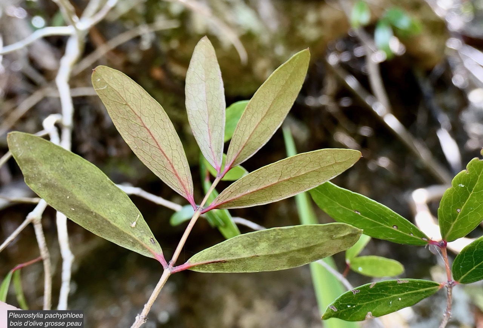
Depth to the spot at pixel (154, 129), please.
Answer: 112 millimeters.
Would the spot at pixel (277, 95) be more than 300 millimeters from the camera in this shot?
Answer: No.
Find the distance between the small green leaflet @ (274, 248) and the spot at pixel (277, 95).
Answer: 54 millimeters.
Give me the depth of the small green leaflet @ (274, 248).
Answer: 103 millimeters.
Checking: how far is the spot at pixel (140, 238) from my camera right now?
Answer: 110 millimeters.
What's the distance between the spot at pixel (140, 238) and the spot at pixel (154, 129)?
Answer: 40 millimeters.
